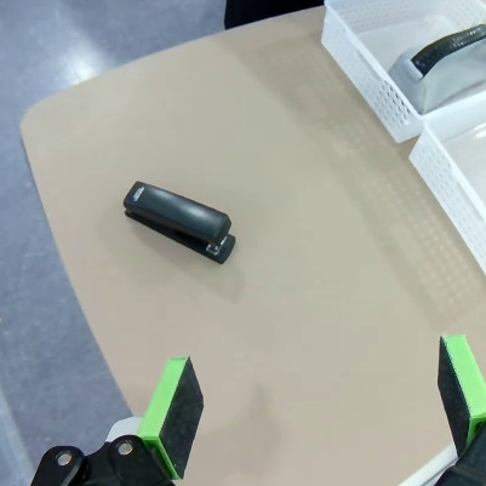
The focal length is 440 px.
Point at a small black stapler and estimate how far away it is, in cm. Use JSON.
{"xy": [200, 227], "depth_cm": 40.4}
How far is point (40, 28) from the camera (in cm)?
164.7
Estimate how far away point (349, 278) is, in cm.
47.4
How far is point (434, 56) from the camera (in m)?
0.505
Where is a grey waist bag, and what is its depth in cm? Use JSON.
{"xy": [456, 62], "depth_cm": 55.5}
